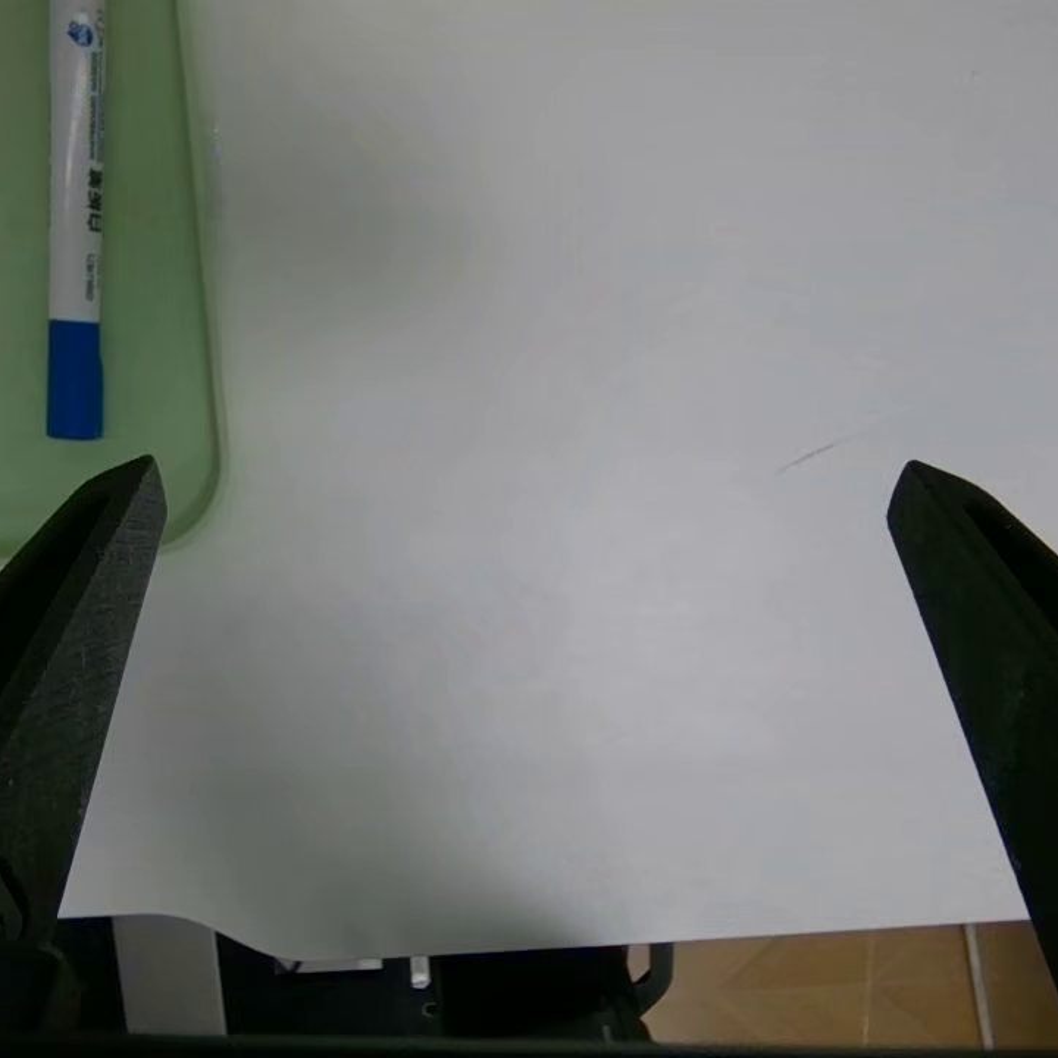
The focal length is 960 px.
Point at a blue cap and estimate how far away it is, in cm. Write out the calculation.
Pixel: (77, 387)
Edge pixels: (74, 322), (74, 438)
Apparent size = 438 - 322 = 116 px
Real size ~ 3.7 cm
Distance from the camera = focal length * real size / apparent size = 960 * 3.7 / 116 = 30.6 cm
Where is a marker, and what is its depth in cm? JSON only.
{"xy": [84, 68], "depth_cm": 28.4}
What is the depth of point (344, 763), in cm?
35.3
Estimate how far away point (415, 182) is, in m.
0.31
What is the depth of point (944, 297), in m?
0.32
